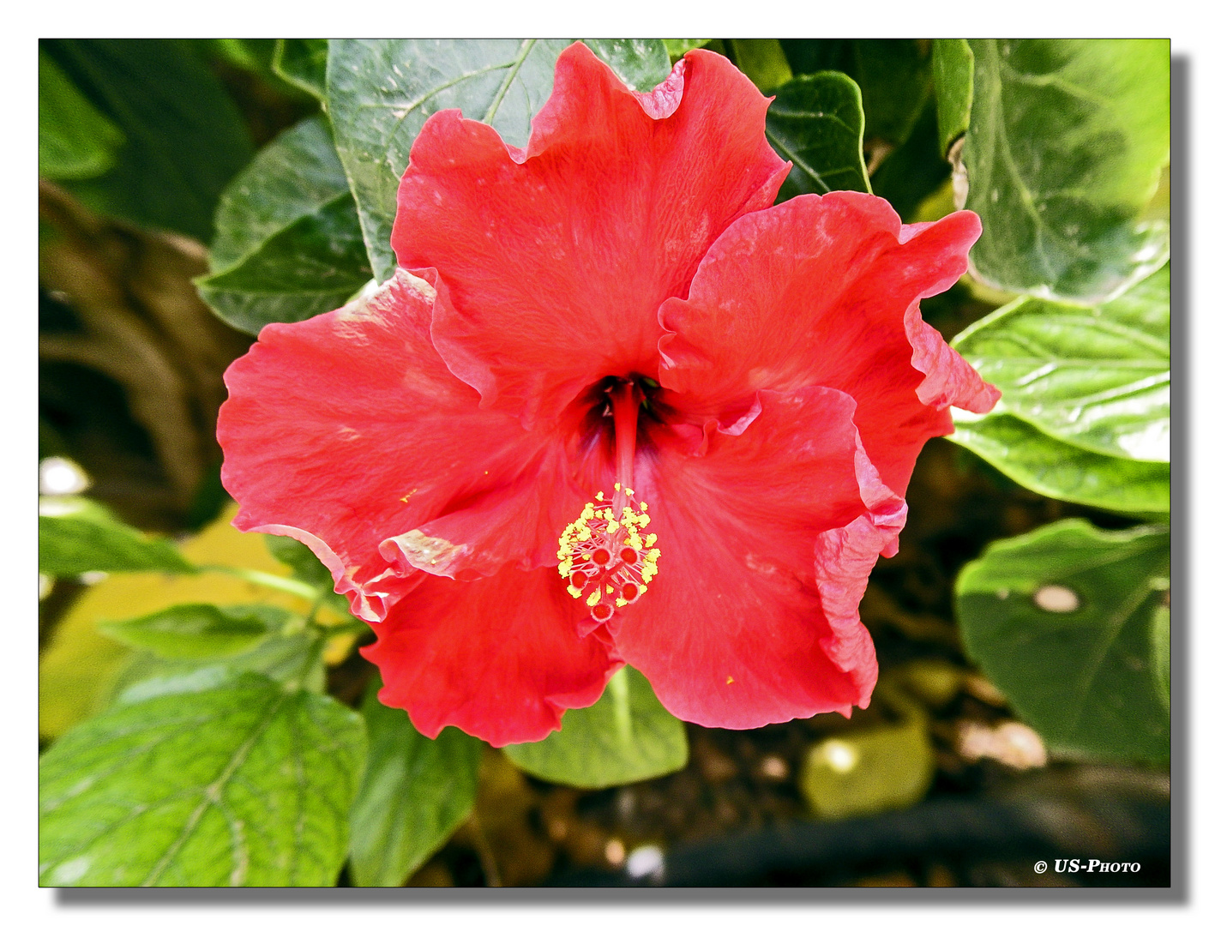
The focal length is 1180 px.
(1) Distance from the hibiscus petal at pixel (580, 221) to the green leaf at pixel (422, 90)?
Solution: 5.1 cm
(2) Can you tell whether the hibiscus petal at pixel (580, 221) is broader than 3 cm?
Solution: yes
